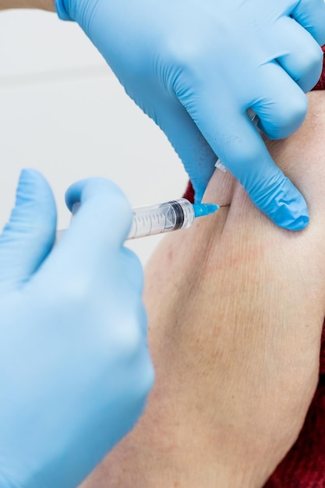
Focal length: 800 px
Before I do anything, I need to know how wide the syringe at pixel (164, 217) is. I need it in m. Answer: Approximately 0.015 m.
